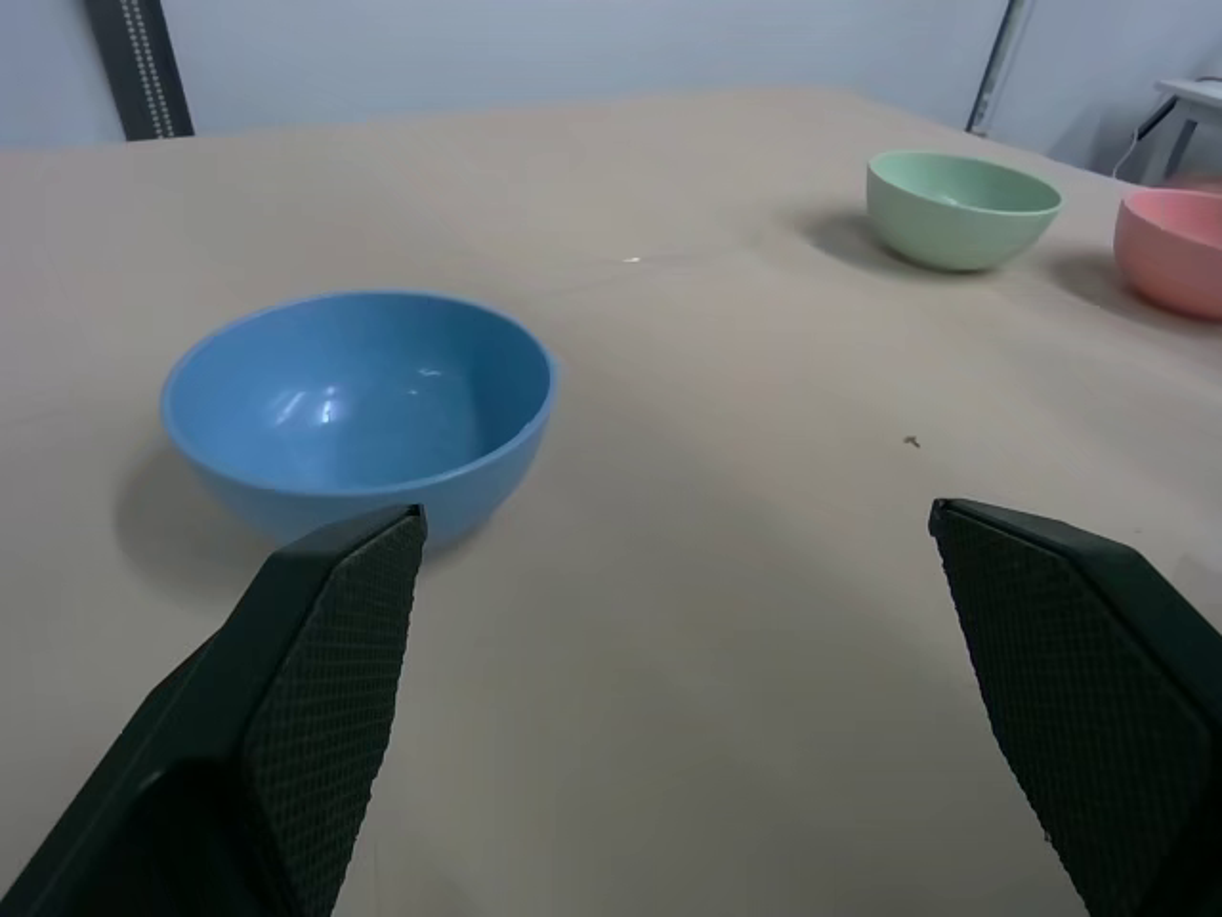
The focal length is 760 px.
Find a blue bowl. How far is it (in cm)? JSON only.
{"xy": [337, 405], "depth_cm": 29.5}
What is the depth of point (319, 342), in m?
0.291
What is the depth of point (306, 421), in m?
0.284
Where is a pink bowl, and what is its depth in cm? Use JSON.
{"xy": [1159, 234], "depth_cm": 44.1}
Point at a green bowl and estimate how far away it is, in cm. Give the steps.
Position in the image: (923, 201)
Opposite edges: (868, 202), (1047, 226)
Size in the image = √((1047 − 868)² + (226 − 202)²) = 181 px
True size ≈ 10.8 cm
Distance = focal length × true size ÷ size in the image = 760 × 10.8 ÷ 181 = 45.3 cm
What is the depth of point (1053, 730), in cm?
7.6
